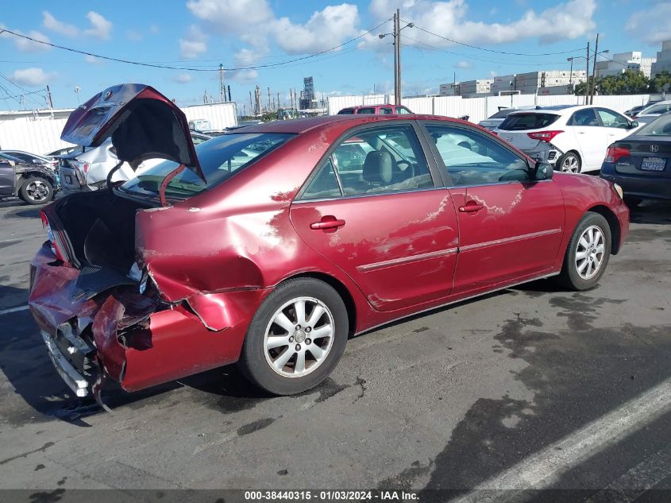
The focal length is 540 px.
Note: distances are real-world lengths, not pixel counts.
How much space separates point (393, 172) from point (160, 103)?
1603mm

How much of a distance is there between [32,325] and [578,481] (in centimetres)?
435

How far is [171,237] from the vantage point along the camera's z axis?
2787 millimetres

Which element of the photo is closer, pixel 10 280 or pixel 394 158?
pixel 394 158

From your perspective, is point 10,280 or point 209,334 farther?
point 10,280

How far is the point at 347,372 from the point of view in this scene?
11.8 ft

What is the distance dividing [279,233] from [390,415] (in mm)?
1208

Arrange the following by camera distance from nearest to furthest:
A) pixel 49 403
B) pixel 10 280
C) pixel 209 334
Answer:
1. pixel 209 334
2. pixel 49 403
3. pixel 10 280

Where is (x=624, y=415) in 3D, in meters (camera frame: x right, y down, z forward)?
(1.59, 0.90, 2.98)

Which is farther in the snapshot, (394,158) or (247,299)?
(394,158)

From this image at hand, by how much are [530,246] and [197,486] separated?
3075 mm

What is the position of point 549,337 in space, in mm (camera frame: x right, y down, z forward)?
(1597, 641, 4039)

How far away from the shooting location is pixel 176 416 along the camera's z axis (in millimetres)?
3146

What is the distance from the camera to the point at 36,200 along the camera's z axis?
13953 millimetres

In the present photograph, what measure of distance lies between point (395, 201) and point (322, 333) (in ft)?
3.26

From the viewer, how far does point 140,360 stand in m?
2.72

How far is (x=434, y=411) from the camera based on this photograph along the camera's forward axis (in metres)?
3.09

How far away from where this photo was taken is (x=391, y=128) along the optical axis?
378 cm

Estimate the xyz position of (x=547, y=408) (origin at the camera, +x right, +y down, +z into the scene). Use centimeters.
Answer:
(120, 89, 307)

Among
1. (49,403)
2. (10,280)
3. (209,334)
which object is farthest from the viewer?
(10,280)

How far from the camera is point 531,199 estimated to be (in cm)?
428

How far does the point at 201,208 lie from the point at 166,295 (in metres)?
0.50

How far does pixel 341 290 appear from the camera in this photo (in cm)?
341
